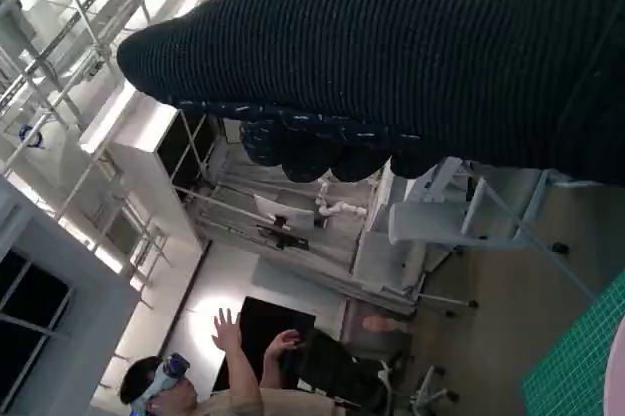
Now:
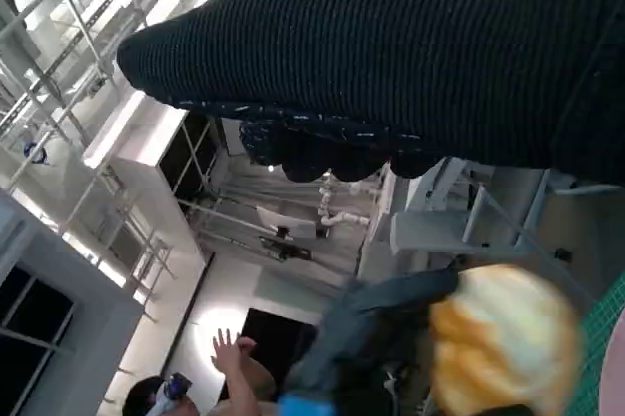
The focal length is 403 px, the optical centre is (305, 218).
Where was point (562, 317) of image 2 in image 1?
moved
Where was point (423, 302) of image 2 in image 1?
moved
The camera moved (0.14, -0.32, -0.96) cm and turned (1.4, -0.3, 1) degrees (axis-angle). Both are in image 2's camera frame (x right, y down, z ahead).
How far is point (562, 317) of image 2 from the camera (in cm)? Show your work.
Same point in image 1: it moved, so can't triangulate
Depth ≈ 17.0 cm
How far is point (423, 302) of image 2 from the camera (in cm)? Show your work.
Same point in image 1: it moved, so can't triangulate
Depth ≈ 18.5 cm
